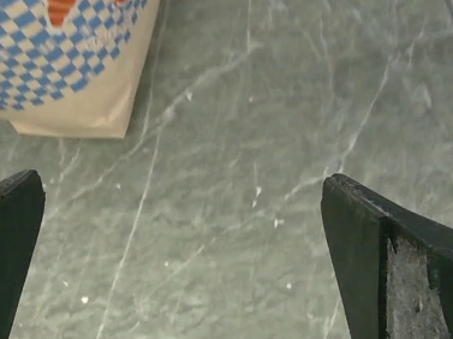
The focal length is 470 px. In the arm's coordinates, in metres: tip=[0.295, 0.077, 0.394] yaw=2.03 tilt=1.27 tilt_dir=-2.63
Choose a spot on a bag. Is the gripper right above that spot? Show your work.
Bag: at (27, 21)
Where the gripper would land: (251, 275)
Error right in the picture ≈ -0.178 m
Error up in the picture ≈ 0.197 m
Picture right, in the arm's axes = (cos(yaw), sin(yaw)) = (cos(2.03), sin(2.03)) = (-0.443, 0.896)
Picture up, in the arm's axes = (-sin(yaw), cos(yaw)) = (-0.896, -0.443)
Move = error right × picture right + error up × picture up = -0.178 × (-0.443, 0.896) + 0.197 × (-0.896, -0.443) = (-0.098, -0.247) m
New position = tip + move = (0.295, 0.077) + (-0.098, -0.247) = (0.197, -0.170) m
Length of the move = √((-0.098)² + (-0.247)²) = 0.266 m
Lined up (within 0.02 m)? 0.266 ≥ 0.02, so no
